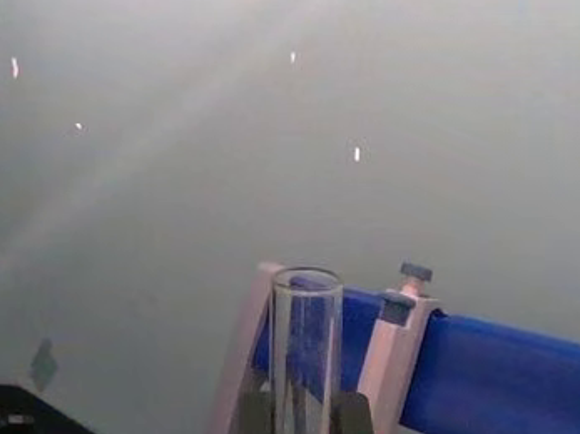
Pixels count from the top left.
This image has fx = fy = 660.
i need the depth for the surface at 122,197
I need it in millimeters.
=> 754 mm
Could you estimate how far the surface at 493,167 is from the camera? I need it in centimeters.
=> 47 cm
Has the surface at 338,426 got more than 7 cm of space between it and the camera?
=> yes
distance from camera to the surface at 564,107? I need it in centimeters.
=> 44 cm
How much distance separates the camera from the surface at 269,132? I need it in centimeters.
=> 61 cm
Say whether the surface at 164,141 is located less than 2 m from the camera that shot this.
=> yes
